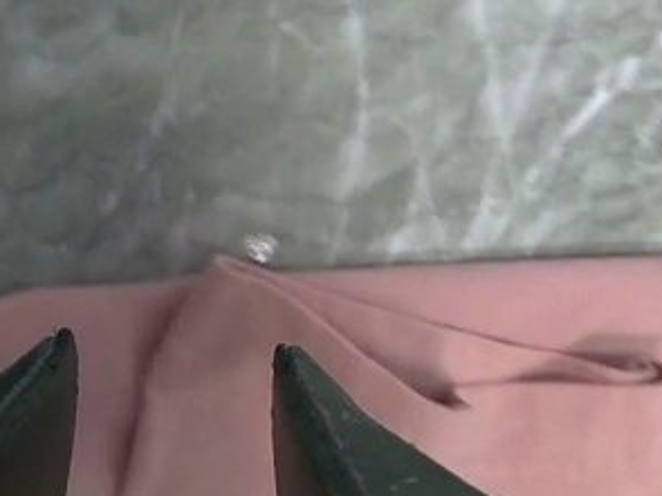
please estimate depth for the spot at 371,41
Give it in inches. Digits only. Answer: 7.5
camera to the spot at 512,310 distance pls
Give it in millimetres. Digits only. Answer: 218
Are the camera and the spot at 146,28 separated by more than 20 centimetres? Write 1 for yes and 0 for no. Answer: 0
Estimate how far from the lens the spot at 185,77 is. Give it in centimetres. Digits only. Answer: 17.1
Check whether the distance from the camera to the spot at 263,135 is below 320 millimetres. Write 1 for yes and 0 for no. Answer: 1
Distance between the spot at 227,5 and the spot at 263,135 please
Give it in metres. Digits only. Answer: 0.027
